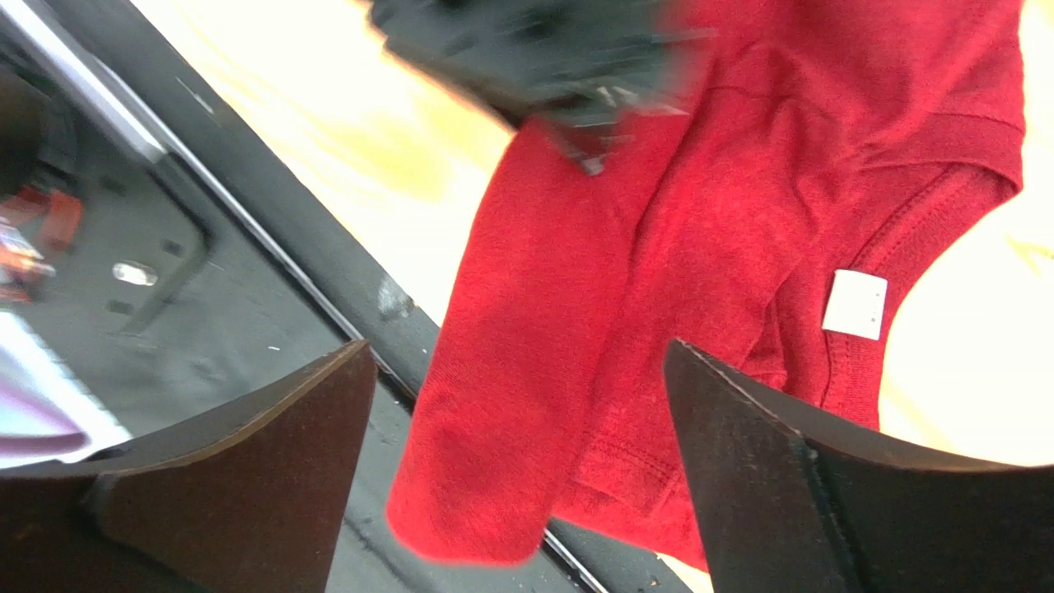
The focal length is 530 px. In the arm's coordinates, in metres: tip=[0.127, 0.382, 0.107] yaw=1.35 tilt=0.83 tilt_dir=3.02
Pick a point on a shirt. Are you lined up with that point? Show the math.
Shirt: pixel (544, 371)
Where the gripper would land if lowered straight down: (532, 336)
Error right in the picture ≈ 0.004 m
Error up in the picture ≈ -0.013 m
Picture right, in the arm's axes = (cos(yaw), sin(yaw)) = (cos(1.35), sin(1.35)) = (0.219, 0.976)
Picture up, in the arm's axes = (-sin(yaw), cos(yaw)) = (-0.976, 0.219)
Move = error right * picture right + error up * picture up = 0.004 * (0.219, 0.976) + (-0.013) * (-0.976, 0.219) = (0.014, 0.001) m
New position = tip + move = (0.127, 0.382) + (0.014, 0.001) = (0.141, 0.383) m
Distance to move = sqrt(0.014^2 + 0.001^2) = 0.014 m
Lined up (within 0.02 m)? 0.014 < 0.02, so yes
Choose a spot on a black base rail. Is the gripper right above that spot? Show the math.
Black base rail: pixel (288, 262)
Where the gripper would land if lowered straight down: (532, 336)
Error right in the picture ≈ -0.124 m
Error up in the picture ≈ 0.028 m
Picture right, in the arm's axes = (cos(yaw), sin(yaw)) = (cos(1.35), sin(1.35)) = (0.219, 0.976)
Picture up, in the arm's axes = (-sin(yaw), cos(yaw)) = (-0.976, 0.219)
Move = error right * picture right + error up * picture up = -0.124 * (0.219, 0.976) + 0.028 * (-0.976, 0.219) = (-0.054, -0.115) m
New position = tip + move = (0.127, 0.382) + (-0.054, -0.115) = (0.073, 0.267) m
Distance to move = sqrt((-0.054)^2 + (-0.115)^2) = 0.127 m
Lined up (within 0.02 m)? 0.127 >= 0.02, so no
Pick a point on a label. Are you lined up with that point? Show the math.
Label: pixel (856, 305)
Where the gripper would land if lowered straight down: (532, 336)
Error right in the picture ≈ 0.131 m
Error up in the picture ≈ 0.007 m
Picture right, in the arm's axes = (cos(yaw), sin(yaw)) = (cos(1.35), sin(1.35)) = (0.219, 0.976)
Picture up, in the arm's axes = (-sin(yaw), cos(yaw)) = (-0.976, 0.219)
Move = error right * picture right + error up * picture up = 0.131 * (0.219, 0.976) + 0.007 * (-0.976, 0.219) = (0.022, 0.129) m
New position = tip + move = (0.127, 0.382) + (0.022, 0.129) = (0.149, 0.511) m
Distance to move = sqrt(0.022^2 + 0.129^2) = 0.131 m
Lined up (within 0.02 m)? 0.131 >= 0.02, so no
